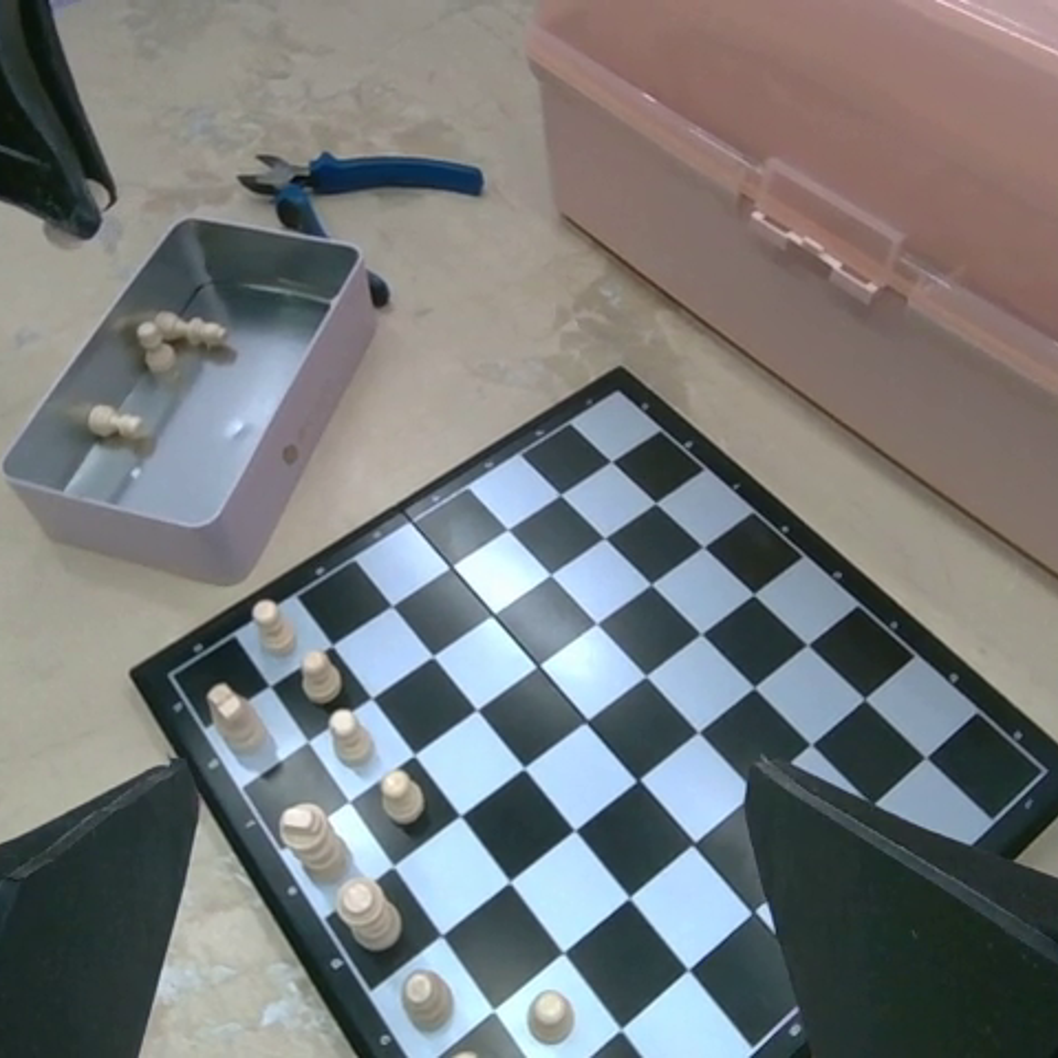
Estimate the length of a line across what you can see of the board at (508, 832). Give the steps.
True span ~ 28.3 cm
Edge pixels: (303, 960), (887, 597)
Span in the image = sqrt((887 - 303)**2 + (960 - 597)**2) = 688 px
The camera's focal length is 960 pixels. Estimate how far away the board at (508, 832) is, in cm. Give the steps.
Distance = focal length * true span / span in the image = 960 * 28.3 / 688 = 39.5 cm
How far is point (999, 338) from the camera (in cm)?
37.0
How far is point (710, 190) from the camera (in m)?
0.45
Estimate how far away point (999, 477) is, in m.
0.42
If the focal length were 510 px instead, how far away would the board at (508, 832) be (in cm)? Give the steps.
Distance = focal length * true span / span in the image = 510 * 28.3 / 688 = 21.0 cm
